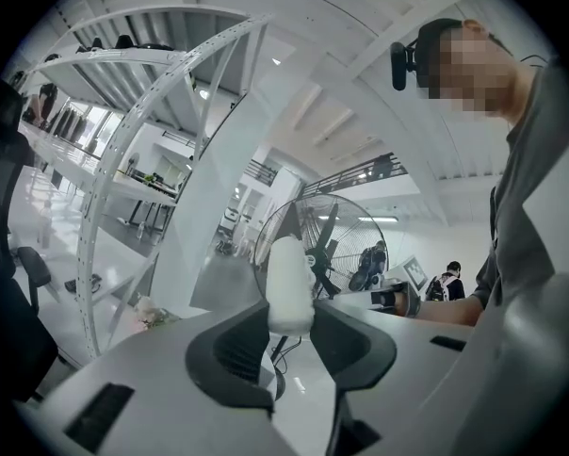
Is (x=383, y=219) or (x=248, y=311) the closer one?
(x=248, y=311)

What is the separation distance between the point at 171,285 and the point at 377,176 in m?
4.167

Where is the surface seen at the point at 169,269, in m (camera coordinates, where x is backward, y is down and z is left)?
(-0.626, 0.223, 0.616)

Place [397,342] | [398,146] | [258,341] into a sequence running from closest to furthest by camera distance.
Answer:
[397,342] → [258,341] → [398,146]

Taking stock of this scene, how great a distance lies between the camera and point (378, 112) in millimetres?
1143

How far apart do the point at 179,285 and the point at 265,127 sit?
102.4 centimetres

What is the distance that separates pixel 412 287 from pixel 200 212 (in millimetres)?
827

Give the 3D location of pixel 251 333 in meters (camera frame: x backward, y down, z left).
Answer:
(-0.078, 0.067, 0.021)

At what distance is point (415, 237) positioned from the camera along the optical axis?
2.513 metres

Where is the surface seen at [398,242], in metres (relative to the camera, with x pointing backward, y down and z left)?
(-2.857, 0.352, -2.748)

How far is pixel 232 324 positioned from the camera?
0.067m

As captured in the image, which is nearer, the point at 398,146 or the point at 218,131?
the point at 218,131

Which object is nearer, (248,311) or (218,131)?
(248,311)

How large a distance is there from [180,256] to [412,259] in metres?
0.901

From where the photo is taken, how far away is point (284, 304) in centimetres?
9.6

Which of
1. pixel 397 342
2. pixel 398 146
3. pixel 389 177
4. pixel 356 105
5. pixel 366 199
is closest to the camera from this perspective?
pixel 397 342

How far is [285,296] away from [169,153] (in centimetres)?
648.2

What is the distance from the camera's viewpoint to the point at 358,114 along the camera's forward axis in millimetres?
1208

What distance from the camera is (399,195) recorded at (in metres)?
2.178

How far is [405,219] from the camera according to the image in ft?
9.397

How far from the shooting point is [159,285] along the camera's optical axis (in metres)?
0.608

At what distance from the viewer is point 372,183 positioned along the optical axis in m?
2.871

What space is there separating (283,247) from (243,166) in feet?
2.378
